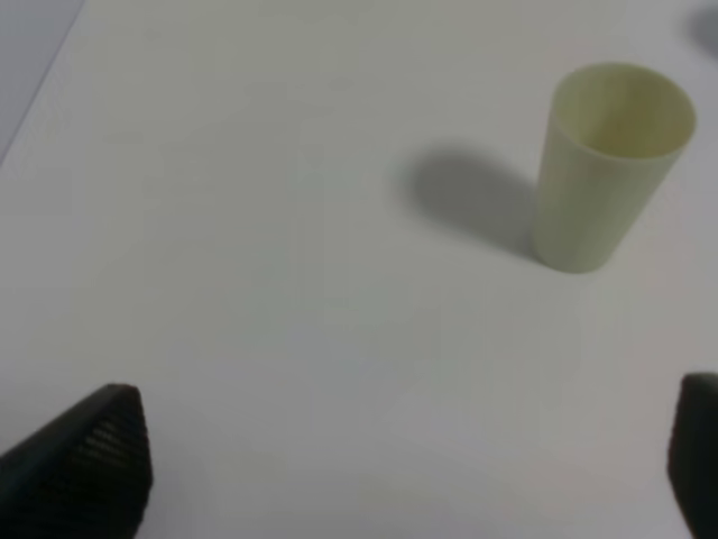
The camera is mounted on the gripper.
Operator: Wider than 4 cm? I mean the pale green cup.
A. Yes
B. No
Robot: A
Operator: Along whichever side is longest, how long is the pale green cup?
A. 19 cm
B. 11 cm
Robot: B
